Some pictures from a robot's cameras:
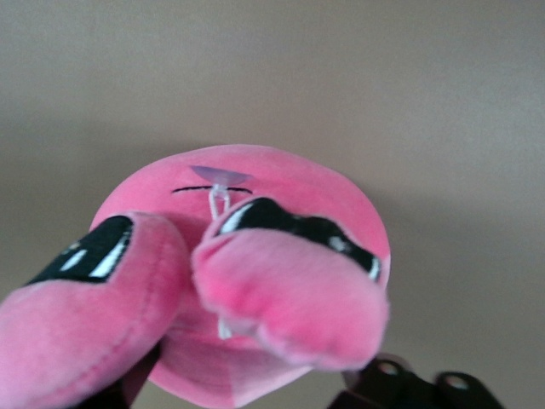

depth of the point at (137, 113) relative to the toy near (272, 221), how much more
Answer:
Roughly 0.113m farther from the camera.
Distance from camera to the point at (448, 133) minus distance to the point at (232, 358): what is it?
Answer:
The point at (448, 133) is 0.086m farther back.
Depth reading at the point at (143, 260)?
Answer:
That's 0.128m.
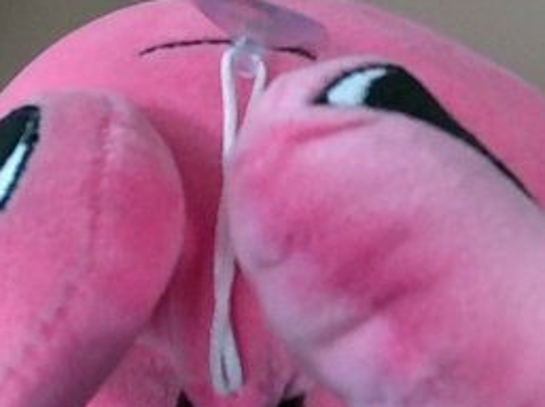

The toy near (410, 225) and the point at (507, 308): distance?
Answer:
Approximately 0.015m.
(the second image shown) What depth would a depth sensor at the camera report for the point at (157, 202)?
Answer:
It's about 0.111m away.
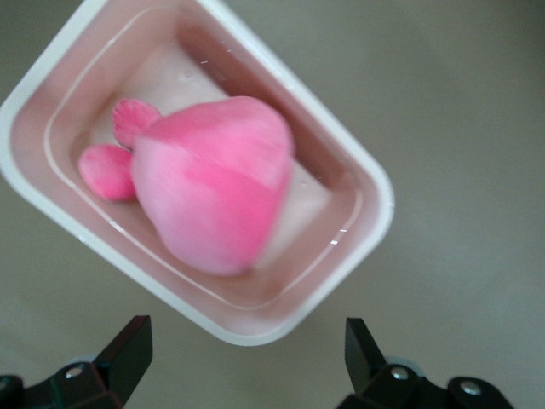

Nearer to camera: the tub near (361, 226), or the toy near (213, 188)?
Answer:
The toy is the nearer one.
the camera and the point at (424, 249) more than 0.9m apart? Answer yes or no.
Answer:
no
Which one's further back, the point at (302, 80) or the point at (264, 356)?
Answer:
My answer is the point at (264, 356).
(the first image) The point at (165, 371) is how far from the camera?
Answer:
The depth is 0.186m.
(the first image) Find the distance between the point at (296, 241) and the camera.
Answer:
About 0.129m from the camera.
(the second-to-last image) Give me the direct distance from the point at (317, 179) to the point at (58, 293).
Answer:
About 0.034m apart.
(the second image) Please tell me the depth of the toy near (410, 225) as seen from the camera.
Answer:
0.100m, roughly.
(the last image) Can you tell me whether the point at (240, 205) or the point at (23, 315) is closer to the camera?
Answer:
The point at (240, 205) is closer to the camera.
